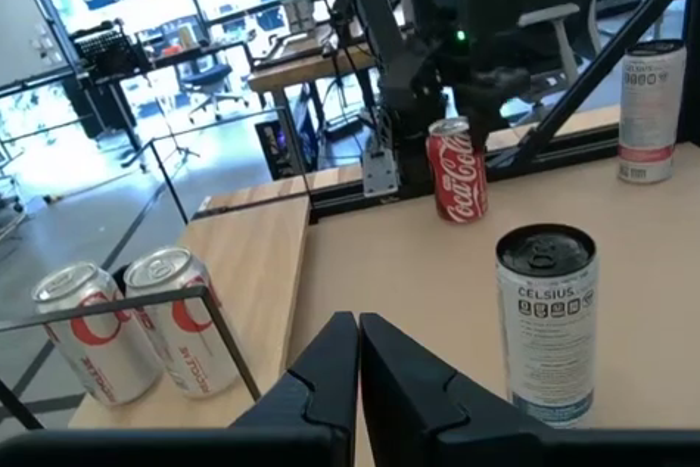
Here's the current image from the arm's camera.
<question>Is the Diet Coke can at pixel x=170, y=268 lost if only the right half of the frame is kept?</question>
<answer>yes</answer>
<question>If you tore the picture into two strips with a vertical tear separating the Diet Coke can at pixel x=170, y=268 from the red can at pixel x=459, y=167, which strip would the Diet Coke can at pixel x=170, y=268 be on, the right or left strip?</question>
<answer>left</answer>
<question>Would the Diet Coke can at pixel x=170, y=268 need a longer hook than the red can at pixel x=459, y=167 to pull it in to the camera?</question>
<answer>no</answer>
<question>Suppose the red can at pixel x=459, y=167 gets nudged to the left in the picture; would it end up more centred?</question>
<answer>yes</answer>
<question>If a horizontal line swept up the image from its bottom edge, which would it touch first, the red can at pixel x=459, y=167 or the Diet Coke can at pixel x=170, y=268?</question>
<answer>the Diet Coke can</answer>
